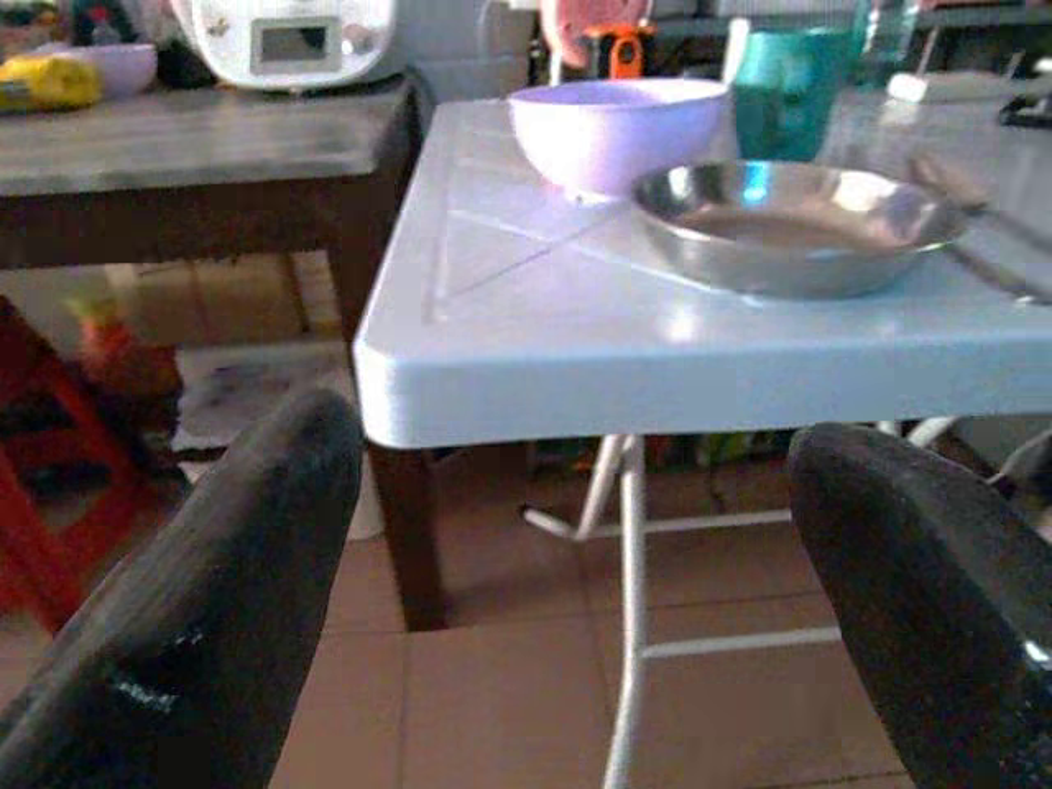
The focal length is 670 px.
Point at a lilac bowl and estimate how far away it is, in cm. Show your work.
Position in the image: (594, 138)
Endpoints: (518, 142), (713, 135)
Size in pixels = sqrt((713 - 518)^2 + (142 - 135)^2) = 195 px
Physical size ≈ 12.5 cm
Distance = focal length * physical size / size in pixels = 670 * 12.5 / 195 = 42.9 cm
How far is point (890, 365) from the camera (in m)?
0.258
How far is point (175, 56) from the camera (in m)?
1.047
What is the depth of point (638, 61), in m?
0.772
